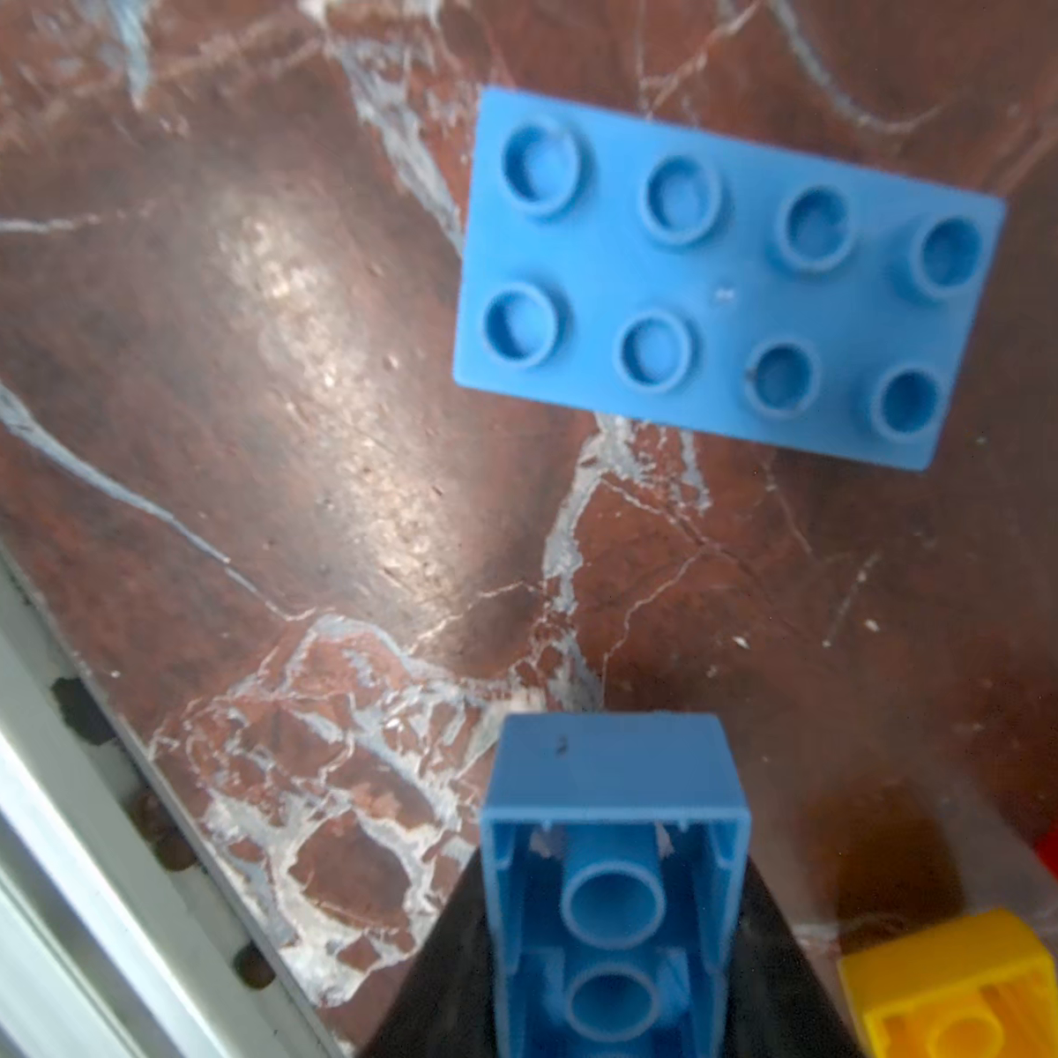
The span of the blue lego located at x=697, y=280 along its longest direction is 6.4 cm.
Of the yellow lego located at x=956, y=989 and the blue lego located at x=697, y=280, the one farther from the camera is the yellow lego.
